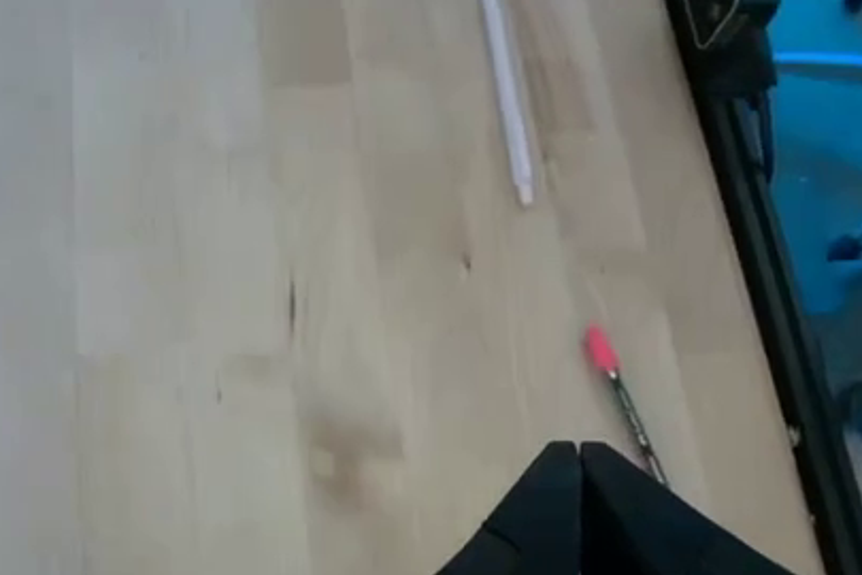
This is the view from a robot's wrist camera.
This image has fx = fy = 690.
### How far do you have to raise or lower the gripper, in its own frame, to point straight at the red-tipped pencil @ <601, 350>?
down 5.4 centimetres

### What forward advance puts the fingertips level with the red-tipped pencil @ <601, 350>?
22.7 centimetres

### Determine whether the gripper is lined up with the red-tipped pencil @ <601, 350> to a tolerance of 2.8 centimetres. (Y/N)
N

